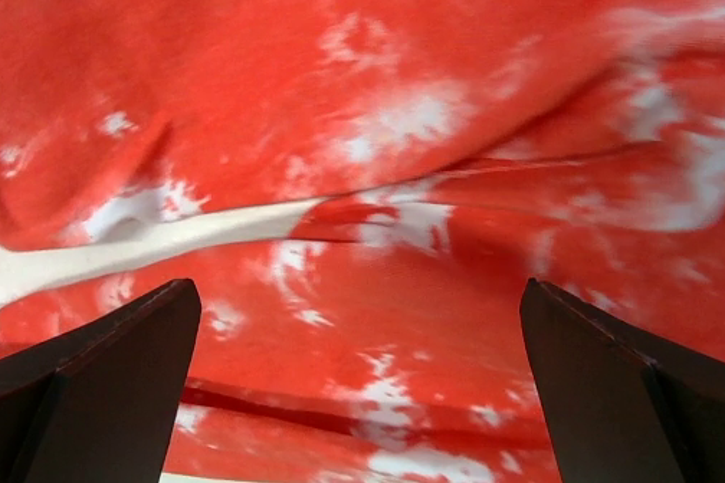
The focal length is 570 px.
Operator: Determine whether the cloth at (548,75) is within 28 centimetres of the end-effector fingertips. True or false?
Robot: True
